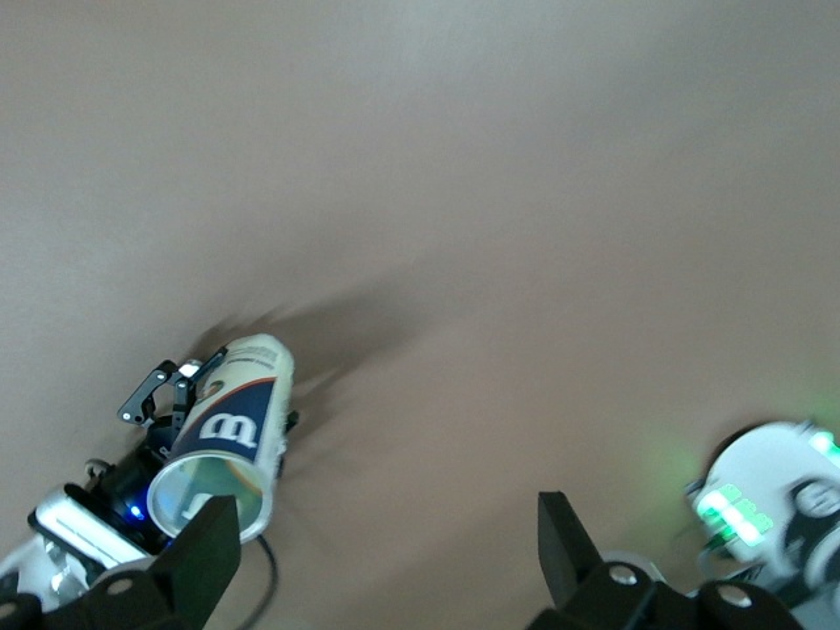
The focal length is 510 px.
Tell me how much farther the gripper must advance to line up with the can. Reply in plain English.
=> Something like 16.3 cm.
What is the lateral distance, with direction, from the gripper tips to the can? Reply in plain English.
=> Probably 11.4 cm to the left.
